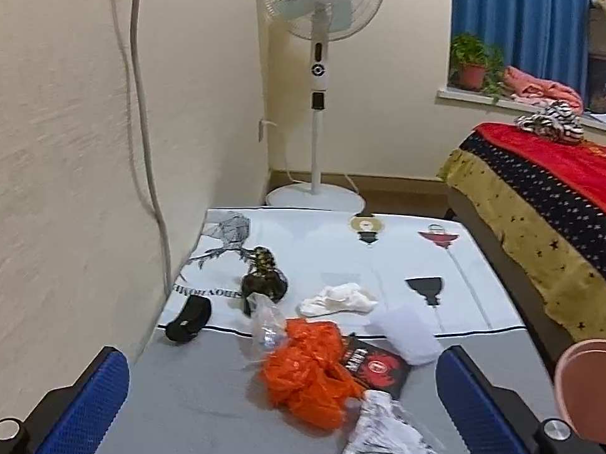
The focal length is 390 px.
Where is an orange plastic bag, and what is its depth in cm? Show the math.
Position in the image: (306, 378)
Opposite edges: (275, 349), (362, 394)
Size in the image = √((362 - 275)² + (394 - 349)²) = 98 px
Actual size ≈ 9.3 cm
Distance = focal length · actual size / size in the image = 390 · 9.3 / 98 = 37.0 cm
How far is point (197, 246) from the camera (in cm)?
64.1
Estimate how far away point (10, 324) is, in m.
0.200
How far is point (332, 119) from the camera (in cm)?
161.7
